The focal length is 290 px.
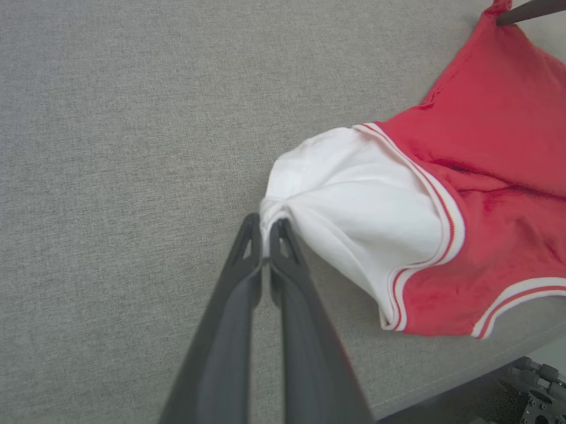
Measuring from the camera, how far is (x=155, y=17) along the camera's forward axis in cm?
22.0

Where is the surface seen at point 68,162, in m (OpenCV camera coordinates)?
(-0.139, -0.032, 0.170)

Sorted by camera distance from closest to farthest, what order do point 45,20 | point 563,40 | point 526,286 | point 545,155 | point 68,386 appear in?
point 68,386
point 45,20
point 526,286
point 545,155
point 563,40

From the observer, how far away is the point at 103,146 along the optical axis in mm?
178

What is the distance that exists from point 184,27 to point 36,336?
0.242 metres

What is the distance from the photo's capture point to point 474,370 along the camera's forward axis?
221 millimetres

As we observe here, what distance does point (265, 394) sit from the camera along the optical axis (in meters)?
0.174

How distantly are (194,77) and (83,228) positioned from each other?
0.134 metres

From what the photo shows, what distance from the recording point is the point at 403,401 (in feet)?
0.662

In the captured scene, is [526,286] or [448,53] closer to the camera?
[526,286]

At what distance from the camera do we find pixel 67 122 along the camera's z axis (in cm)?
17.7

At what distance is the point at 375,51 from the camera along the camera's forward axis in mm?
265

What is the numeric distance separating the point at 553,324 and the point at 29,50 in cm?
46.7

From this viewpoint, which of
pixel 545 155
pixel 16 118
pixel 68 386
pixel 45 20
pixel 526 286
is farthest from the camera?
pixel 545 155

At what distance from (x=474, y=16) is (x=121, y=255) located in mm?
433

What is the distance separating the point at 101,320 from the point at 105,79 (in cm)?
16.5

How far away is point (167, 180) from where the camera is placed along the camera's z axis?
0.601 ft

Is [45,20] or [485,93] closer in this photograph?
[45,20]

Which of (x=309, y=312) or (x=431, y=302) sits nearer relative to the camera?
(x=309, y=312)

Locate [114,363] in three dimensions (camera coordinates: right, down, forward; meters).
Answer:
(-0.095, 0.086, 0.154)

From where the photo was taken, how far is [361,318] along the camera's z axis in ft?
0.654

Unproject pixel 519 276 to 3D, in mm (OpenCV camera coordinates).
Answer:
(186, 51, 241)

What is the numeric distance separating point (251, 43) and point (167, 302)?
21.0 centimetres
